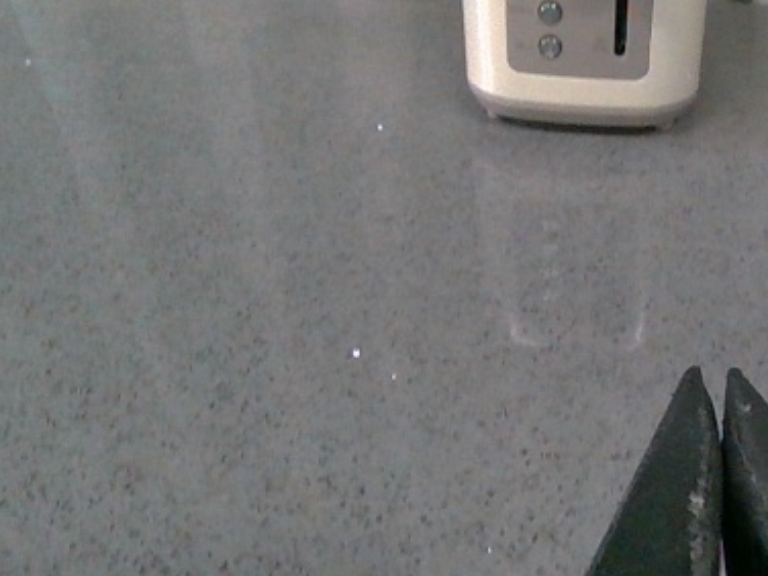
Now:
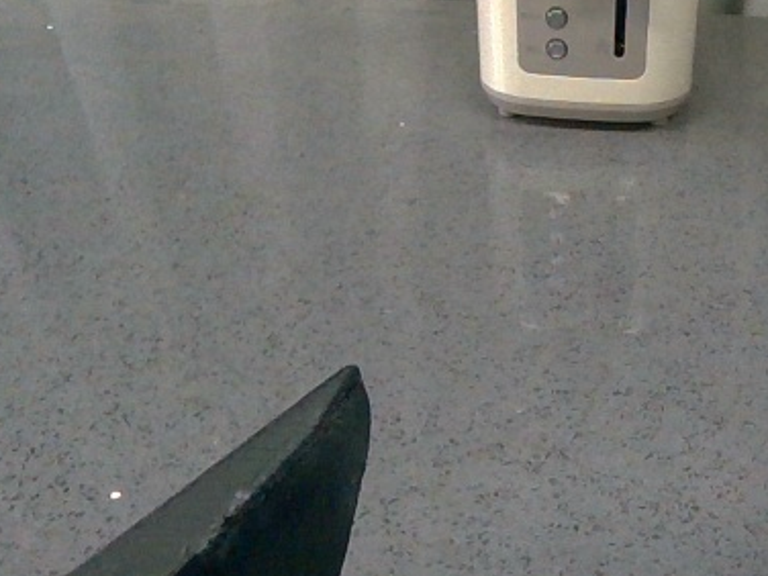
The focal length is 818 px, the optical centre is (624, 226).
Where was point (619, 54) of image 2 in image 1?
[620, 52]
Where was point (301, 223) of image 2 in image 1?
[263, 245]
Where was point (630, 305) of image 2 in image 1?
[630, 346]
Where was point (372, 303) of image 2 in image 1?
[338, 343]
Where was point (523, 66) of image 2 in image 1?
[513, 64]
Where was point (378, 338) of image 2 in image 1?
[344, 387]
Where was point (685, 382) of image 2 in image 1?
hidden
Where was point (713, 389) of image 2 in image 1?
hidden
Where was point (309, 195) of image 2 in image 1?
[274, 210]
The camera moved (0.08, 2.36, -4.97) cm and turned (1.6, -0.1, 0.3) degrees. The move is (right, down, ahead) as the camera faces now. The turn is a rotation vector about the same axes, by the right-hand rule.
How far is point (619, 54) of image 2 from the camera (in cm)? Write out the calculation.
Same point in image 1: (620, 52)
Lens distortion: small
With the camera's turn undone = (620, 52) rotated by (-1.6, 0.1, -0.3) degrees = (621, 76)
Parallax in y = 76 - 54 = 22 px
Pixels from centre = 76 - 226 = -150 px
Depth = (focal length * move down - pixels from centre * move ahead) / parallax = (818 * 2.36 - (-150) * (-4.97)) / 22 = (1930.48 - 745.5) / 22 = 1184.98 / 22 = 53.9 cm
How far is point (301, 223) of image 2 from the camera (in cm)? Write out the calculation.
Same point in image 1: (263, 245)
Lens distortion: small
With the camera's turn undone = (263, 245) rotated by (-1.6, 0.1, -0.3) degrees = (264, 270)
Parallax in y = 270 - 223 = 47 px
Pixels from centre = 270 - 226 = 44 px
Depth = (focal length * move down - pixels from centre * move ahead) / parallax = (818 * 2.36 - 44 * (-4.97)) / 47 = (1930.48 - (-218.68)) / 47 = 2149.16 / 47 = 45.7 cm
